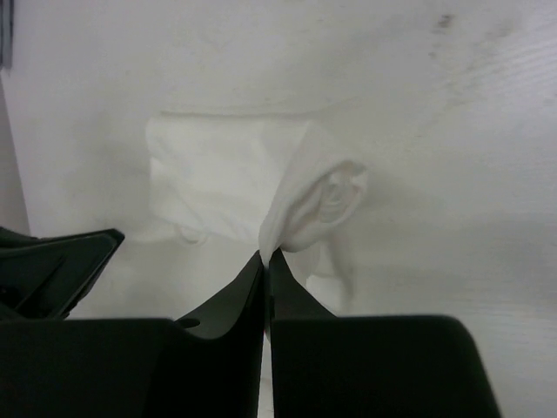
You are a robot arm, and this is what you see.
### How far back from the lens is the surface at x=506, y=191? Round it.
20 centimetres

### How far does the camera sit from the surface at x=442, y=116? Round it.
21 centimetres

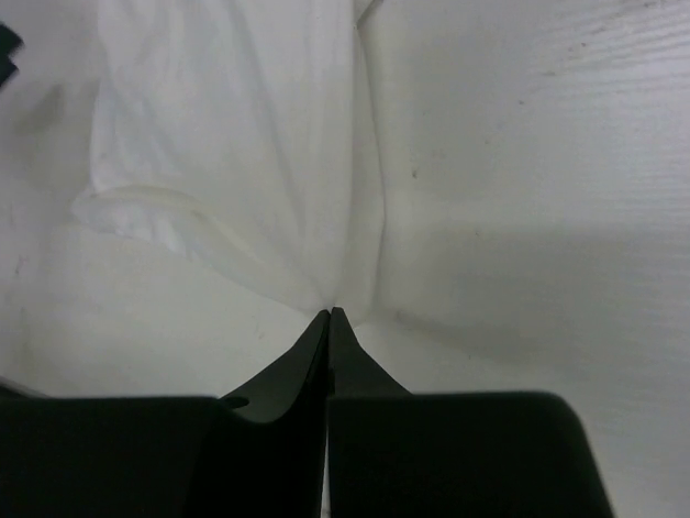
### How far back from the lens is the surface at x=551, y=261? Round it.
15 centimetres

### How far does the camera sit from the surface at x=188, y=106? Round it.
23 centimetres

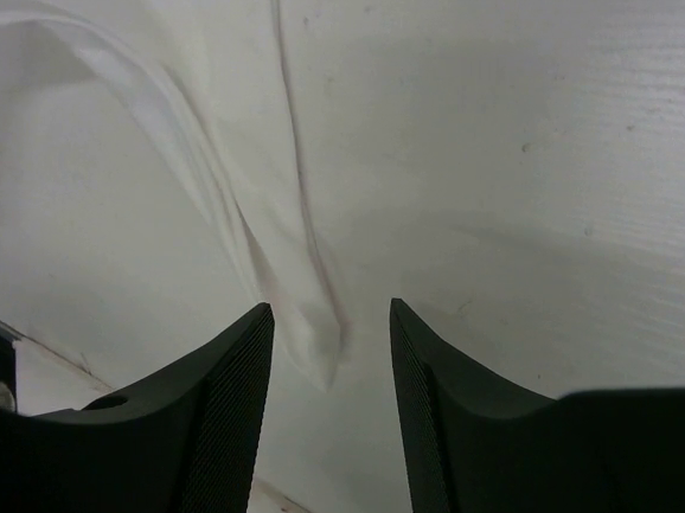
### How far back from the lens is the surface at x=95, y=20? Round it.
26 centimetres

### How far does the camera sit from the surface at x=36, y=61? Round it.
29 centimetres

